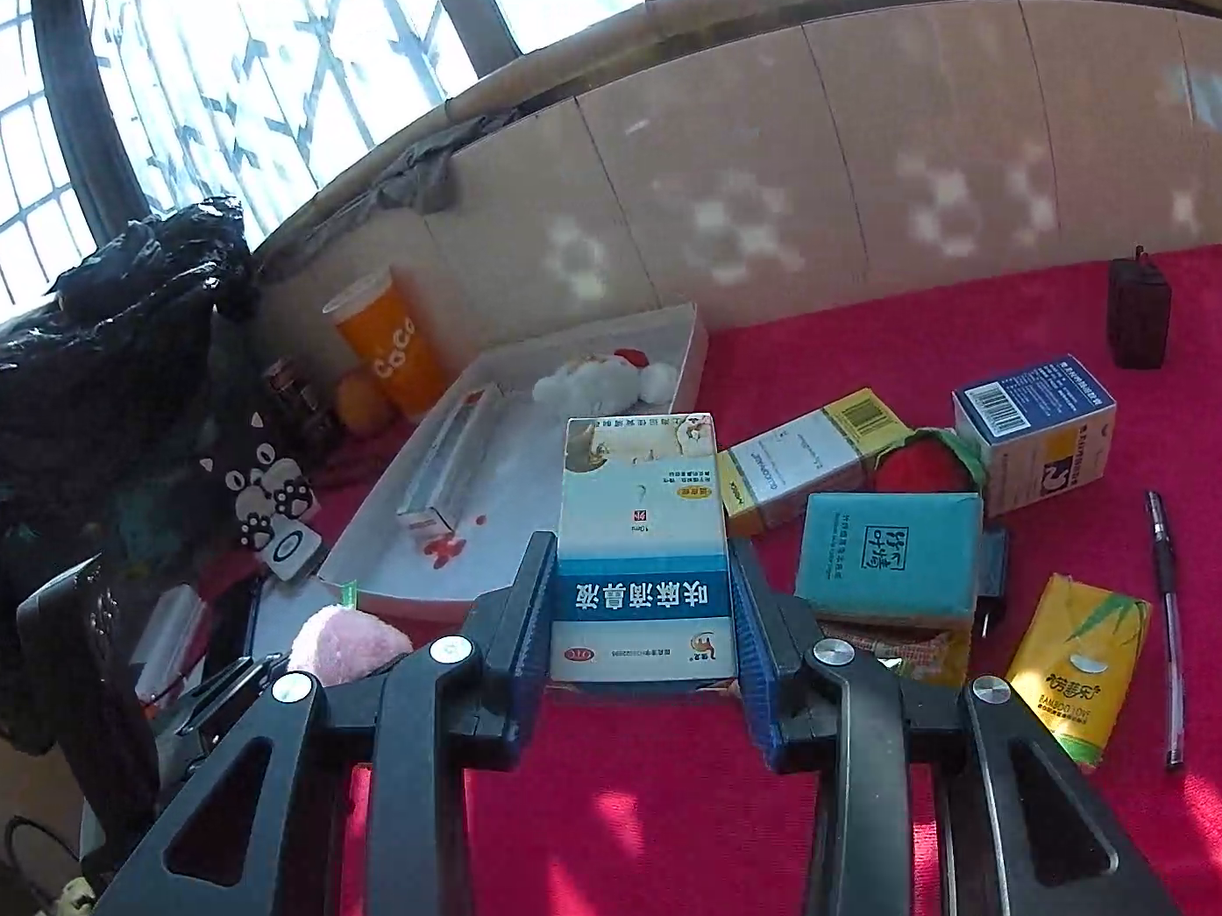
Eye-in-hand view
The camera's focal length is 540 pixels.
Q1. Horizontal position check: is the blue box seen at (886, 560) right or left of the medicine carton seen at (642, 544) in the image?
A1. Right

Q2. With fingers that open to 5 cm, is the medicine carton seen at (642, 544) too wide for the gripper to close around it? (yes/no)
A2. No

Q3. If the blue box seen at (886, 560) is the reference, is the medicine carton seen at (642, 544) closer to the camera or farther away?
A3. Closer

